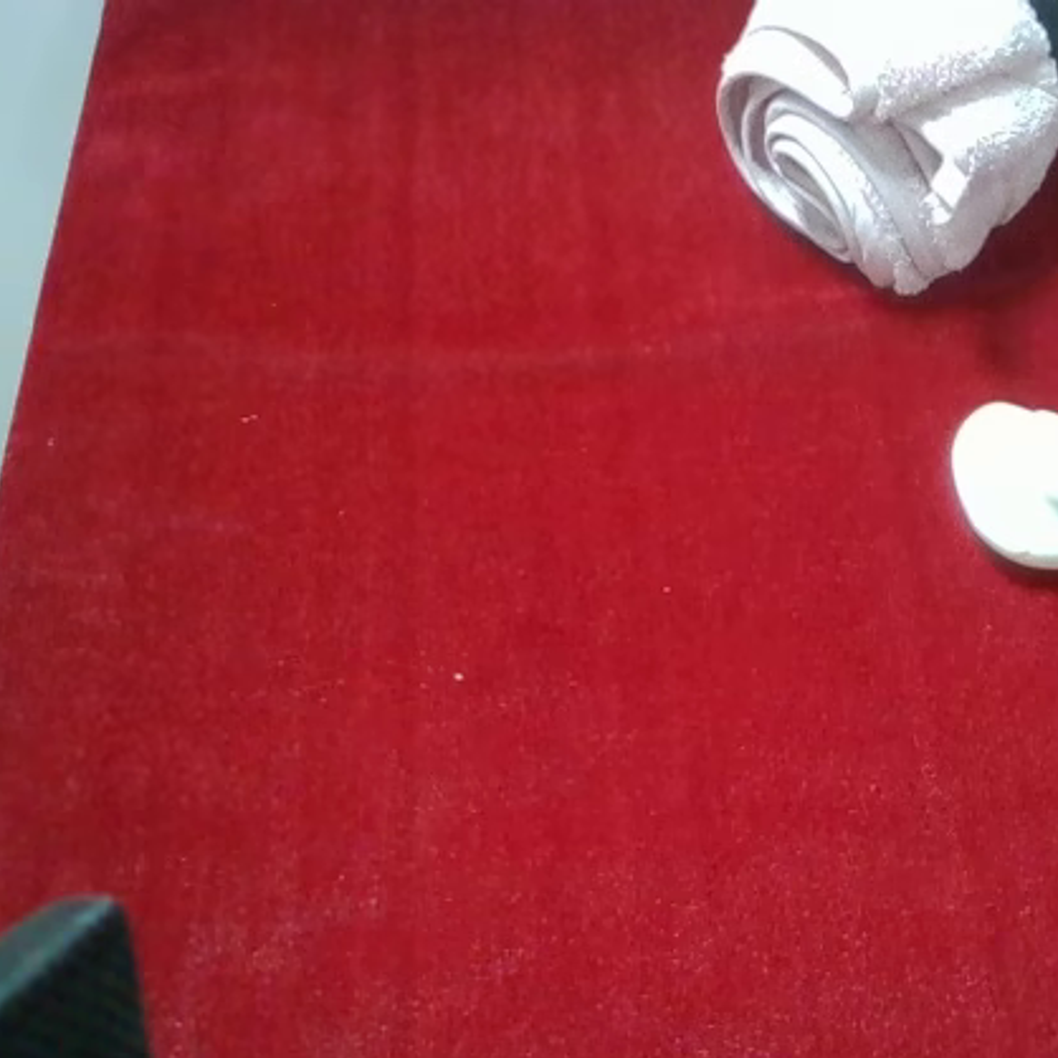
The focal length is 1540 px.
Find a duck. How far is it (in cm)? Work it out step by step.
Pixel: (1046, 479)
Endpoints: (1049, 411), (1049, 568)
Span in pixels = 568 - 411 = 157 px
Actual span ~ 4.2 cm
Distance from the camera = focal length * actual span / span in pixels = 1540 * 4.2 / 157 = 41.2 cm
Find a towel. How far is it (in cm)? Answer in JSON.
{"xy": [894, 127], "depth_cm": 42.6}
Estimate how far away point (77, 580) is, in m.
0.424
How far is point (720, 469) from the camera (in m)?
0.441
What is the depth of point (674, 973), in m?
0.366
